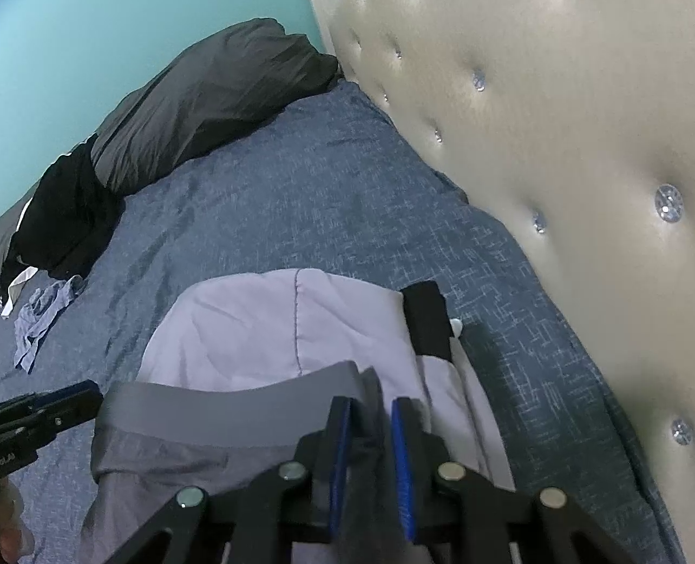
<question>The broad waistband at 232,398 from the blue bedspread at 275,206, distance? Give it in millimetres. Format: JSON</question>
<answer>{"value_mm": 363}</answer>
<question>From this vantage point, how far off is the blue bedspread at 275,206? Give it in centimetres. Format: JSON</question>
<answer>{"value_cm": 46.5}</answer>
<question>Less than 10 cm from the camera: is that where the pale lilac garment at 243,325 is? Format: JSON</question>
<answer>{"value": false}</answer>
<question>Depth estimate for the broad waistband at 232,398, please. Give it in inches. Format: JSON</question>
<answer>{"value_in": 5.7}</answer>
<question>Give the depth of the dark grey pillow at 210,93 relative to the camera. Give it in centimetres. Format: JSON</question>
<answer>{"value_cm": 59.8}</answer>
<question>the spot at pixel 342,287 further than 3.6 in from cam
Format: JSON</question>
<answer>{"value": true}</answer>
